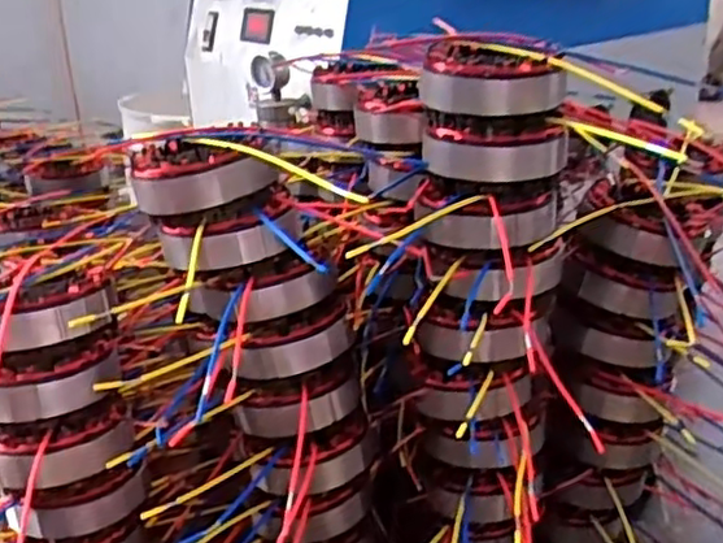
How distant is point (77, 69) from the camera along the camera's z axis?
7.050 ft

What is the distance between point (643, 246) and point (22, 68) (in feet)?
5.37

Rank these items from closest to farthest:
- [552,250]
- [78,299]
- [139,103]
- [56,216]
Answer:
[78,299] → [552,250] → [56,216] → [139,103]

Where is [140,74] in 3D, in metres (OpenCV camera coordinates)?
(-0.569, -0.506, 2.141)

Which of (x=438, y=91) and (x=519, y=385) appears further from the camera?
(x=519, y=385)

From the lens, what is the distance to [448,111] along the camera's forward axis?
49.2cm

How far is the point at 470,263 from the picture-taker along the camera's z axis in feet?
1.68

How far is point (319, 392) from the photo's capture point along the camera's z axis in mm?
512

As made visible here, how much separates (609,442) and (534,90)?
0.870 ft

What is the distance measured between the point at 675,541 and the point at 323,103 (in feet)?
1.50

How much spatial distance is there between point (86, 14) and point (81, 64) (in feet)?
0.41

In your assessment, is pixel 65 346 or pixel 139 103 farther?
pixel 139 103

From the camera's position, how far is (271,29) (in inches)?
40.33

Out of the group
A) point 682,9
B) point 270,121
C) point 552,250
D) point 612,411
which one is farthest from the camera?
point 682,9

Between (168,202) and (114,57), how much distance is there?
5.932 ft

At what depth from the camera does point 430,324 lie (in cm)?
53.3

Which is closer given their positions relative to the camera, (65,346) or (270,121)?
(65,346)

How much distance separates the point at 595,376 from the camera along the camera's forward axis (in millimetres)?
577

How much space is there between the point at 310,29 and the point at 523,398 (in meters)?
0.58

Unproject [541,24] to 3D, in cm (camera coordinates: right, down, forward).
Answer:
(25.7, -35.3, 119.0)

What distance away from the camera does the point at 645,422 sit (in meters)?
0.58

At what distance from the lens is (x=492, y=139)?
48.1cm

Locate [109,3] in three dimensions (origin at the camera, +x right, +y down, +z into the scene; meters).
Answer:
(-0.627, -0.667, 2.074)
